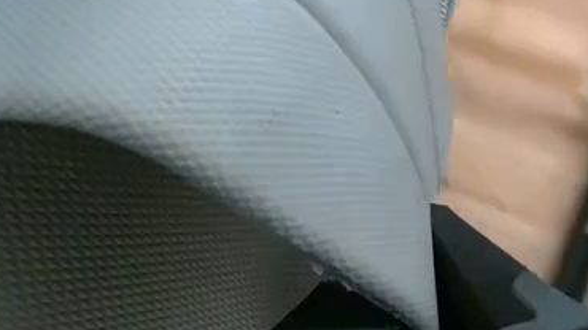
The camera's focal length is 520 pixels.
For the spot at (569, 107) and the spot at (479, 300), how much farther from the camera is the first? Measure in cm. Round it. approx. 25 centimeters
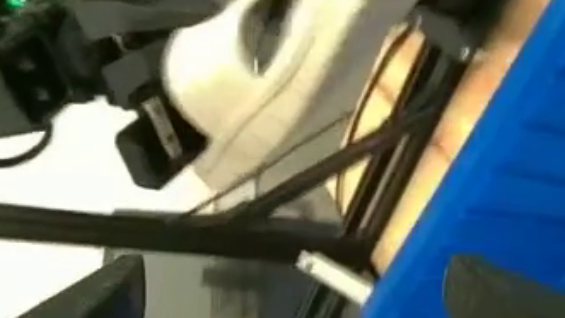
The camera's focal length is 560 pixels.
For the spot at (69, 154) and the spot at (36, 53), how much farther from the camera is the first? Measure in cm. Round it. approx. 256 centimeters
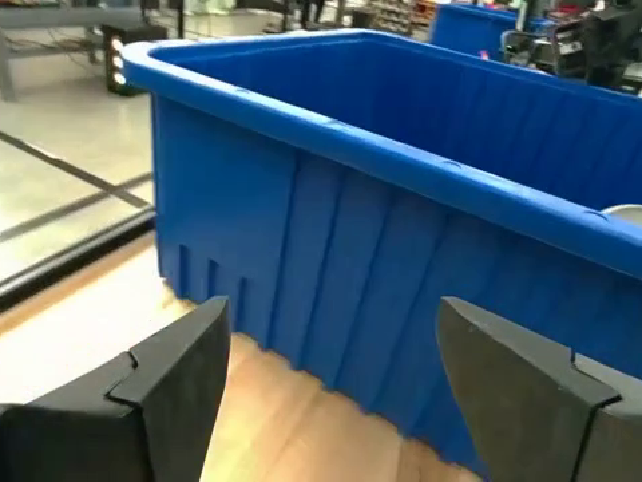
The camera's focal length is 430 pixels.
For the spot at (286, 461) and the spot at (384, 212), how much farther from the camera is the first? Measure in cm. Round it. approx. 5 centimeters
